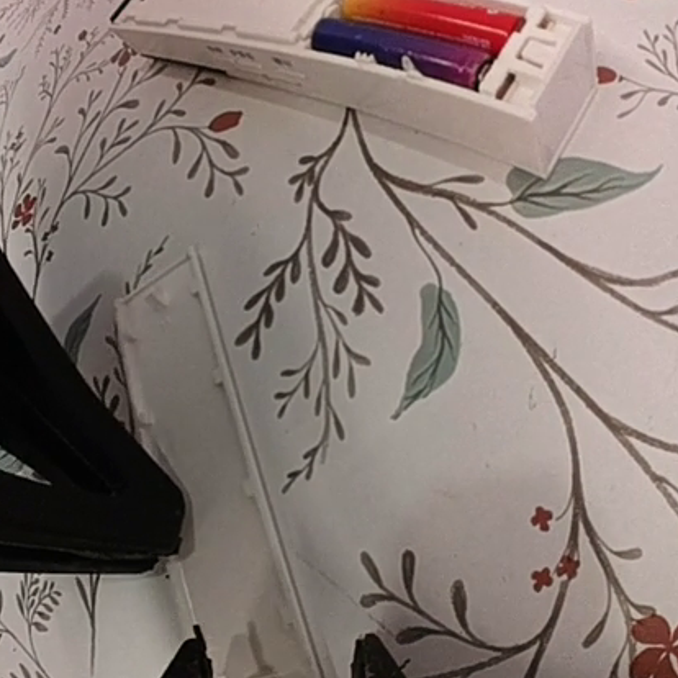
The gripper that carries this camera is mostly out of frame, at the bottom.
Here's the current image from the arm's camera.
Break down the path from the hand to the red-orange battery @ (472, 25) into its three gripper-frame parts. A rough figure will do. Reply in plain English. It needs 0.04 metres right, 0.11 metres up and 0.05 metres forward.
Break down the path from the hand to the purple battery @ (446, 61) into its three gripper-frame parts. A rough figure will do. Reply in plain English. It needs 0.03 metres right, 0.10 metres up and 0.05 metres forward.
